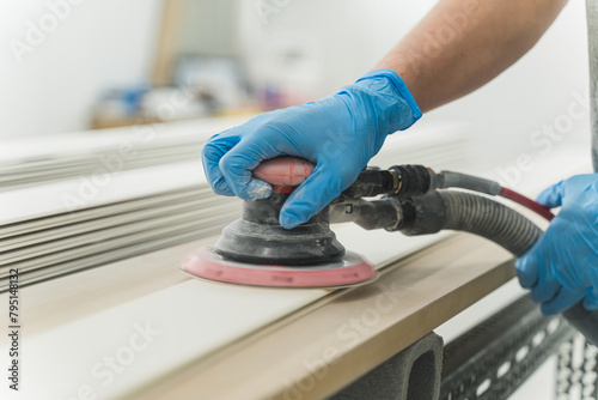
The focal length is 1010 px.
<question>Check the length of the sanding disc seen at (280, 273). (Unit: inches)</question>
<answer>About 5.9in.</answer>
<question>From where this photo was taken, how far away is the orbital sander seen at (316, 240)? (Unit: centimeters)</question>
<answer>Depth: 80.1cm.</answer>
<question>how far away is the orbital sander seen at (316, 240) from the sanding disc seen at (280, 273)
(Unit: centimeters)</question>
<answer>It comes to 4.4cm.</answer>
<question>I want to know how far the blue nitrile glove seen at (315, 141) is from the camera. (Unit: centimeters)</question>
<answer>The blue nitrile glove seen at (315, 141) sits about 77.1cm away.</answer>
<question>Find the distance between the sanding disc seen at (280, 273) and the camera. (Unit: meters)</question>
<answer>That's 0.778m.</answer>
